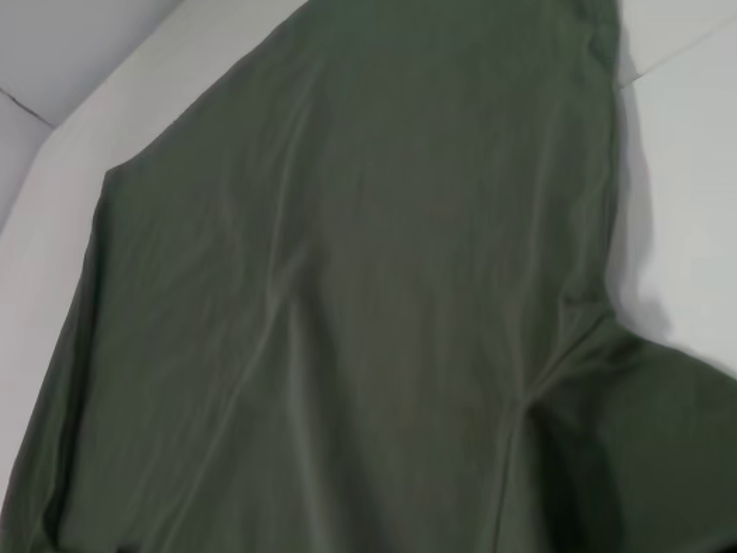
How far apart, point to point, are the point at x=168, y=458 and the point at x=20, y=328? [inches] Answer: 16.3
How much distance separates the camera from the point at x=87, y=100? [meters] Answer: 1.148
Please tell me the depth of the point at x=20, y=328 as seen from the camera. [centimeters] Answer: 80.6
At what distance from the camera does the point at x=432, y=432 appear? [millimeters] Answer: 318
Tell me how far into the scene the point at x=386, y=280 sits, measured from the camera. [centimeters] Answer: 39.6
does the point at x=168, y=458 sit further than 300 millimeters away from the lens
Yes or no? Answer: yes
